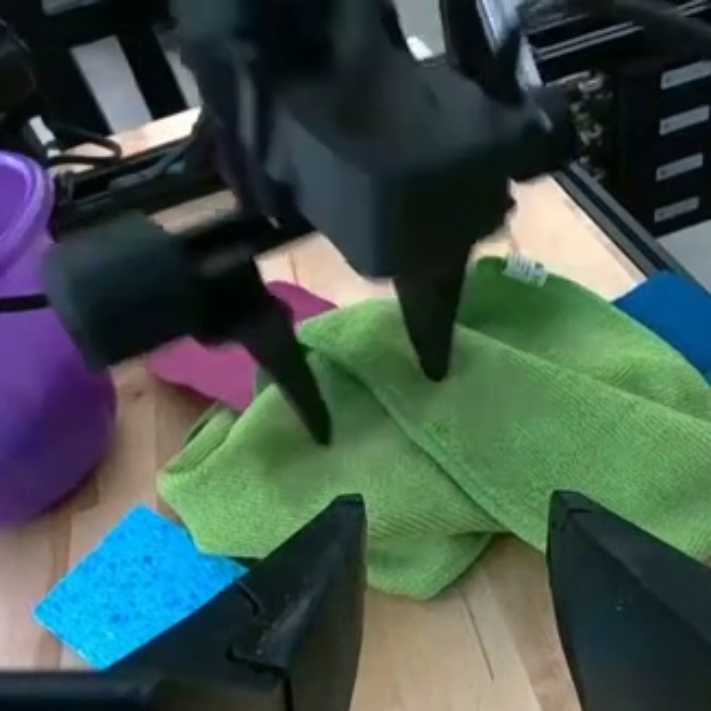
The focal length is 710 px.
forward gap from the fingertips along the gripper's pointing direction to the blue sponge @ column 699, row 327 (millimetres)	221
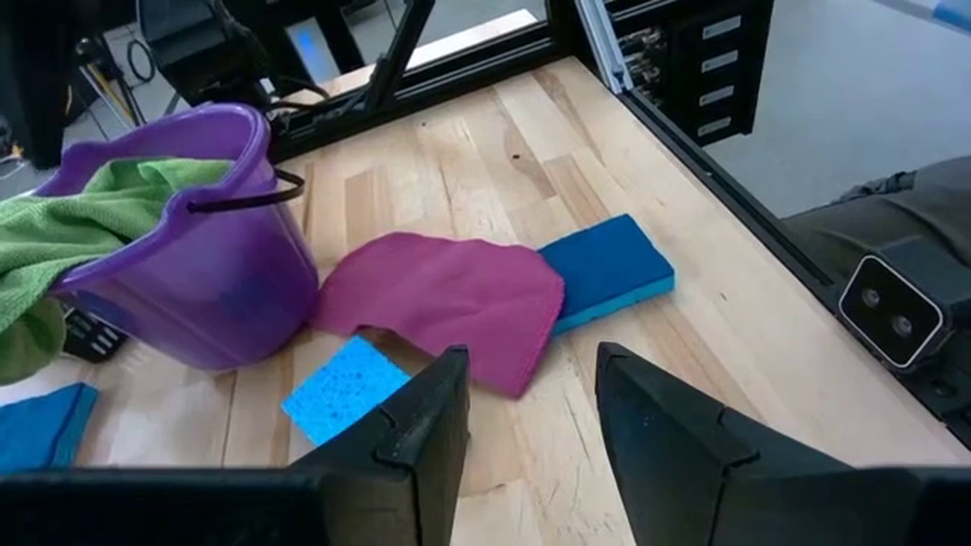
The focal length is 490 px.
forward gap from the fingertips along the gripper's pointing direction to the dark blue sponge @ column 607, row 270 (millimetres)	195
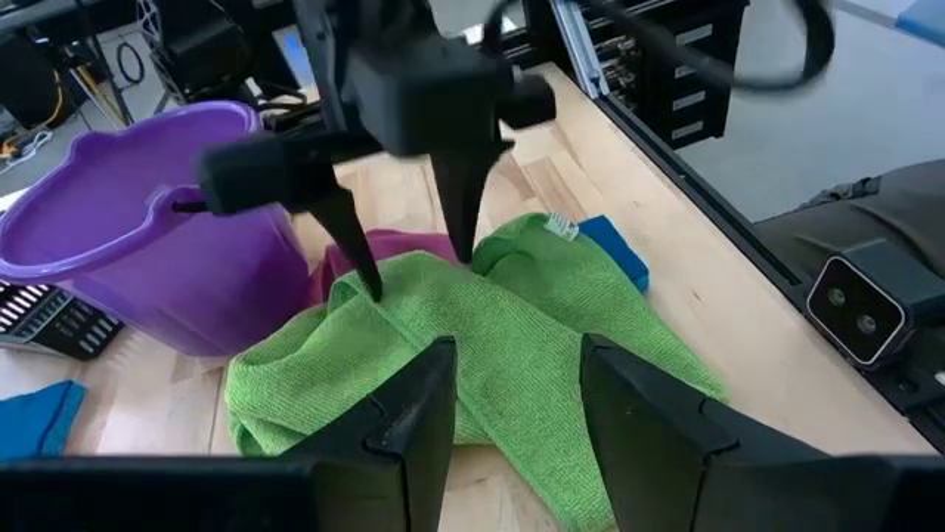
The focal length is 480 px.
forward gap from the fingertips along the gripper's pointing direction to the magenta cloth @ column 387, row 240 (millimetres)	249
